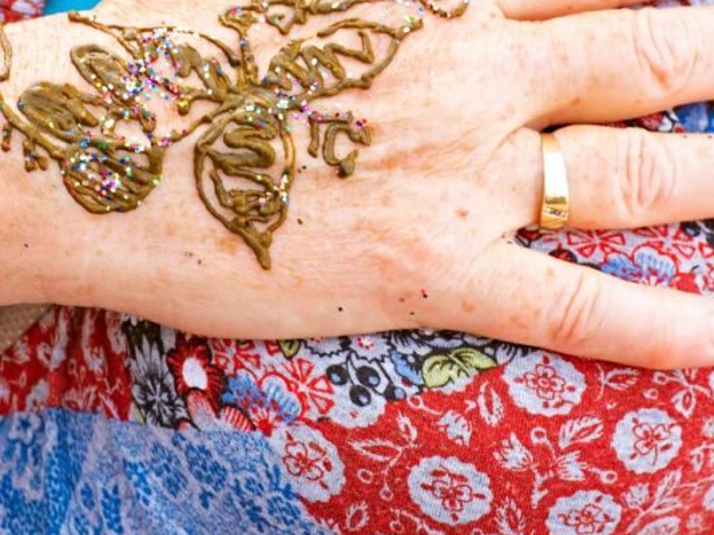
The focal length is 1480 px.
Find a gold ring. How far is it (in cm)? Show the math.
Position in the image: (552, 186)
Edge pixels: (551, 134), (555, 230)
Apparent size = sqrt((555 - 551)^2 + (230 - 134)^2) = 96 px
Real size: about 2.0 cm
Distance = focal length * real size / apparent size = 1480 * 2.0 / 96 = 30.8 cm
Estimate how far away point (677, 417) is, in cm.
29.6
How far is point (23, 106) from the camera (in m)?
0.29
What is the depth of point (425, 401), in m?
0.29
